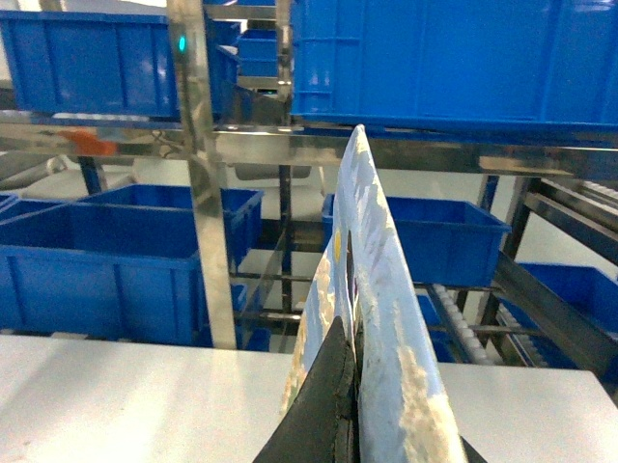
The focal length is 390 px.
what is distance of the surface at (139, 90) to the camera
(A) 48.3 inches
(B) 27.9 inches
(B)
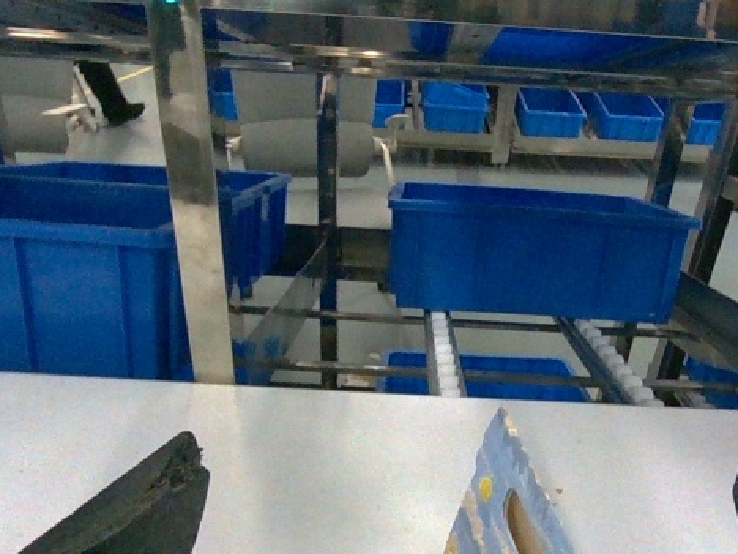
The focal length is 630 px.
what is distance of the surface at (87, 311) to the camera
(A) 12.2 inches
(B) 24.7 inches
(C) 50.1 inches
(B)
